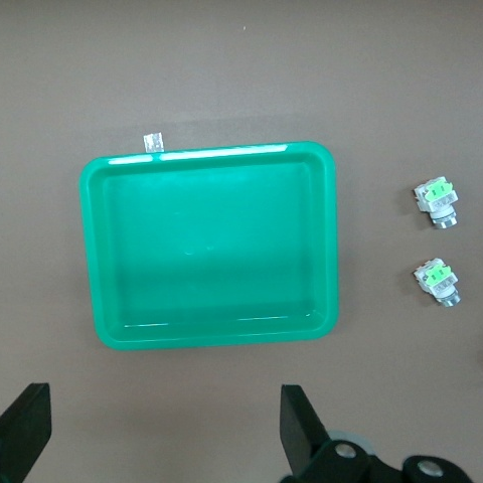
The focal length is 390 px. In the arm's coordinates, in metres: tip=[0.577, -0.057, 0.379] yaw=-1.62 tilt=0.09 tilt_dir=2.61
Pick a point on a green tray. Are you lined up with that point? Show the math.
Green tray: pixel (211, 251)
Spot straight below the gripper: (195, 244)
Error right in the picture ≈ 0.022 m
Error up in the picture ≈ -0.009 m
Picture right, in the arm's axes = (cos(yaw), sin(yaw)) = (cos(-1.62), sin(-1.62)) = (-0.049, -0.999)
Picture up, in the arm's axes = (-sin(yaw), cos(yaw)) = (0.999, -0.049)
Move = error right × picture right + error up × picture up = 0.022 × (-0.049, -0.999) + (-0.009) × (0.999, -0.049) = (-0.010, -0.022) m
Target = tip + move = (0.577, -0.057) + (-0.010, -0.022) = (0.567, -0.079) m
Length of the move = √((-0.010)² + (-0.022)²) = 0.024 m
Lined up (within 0.02 m)? 0.024 ≥ 0.02, so no
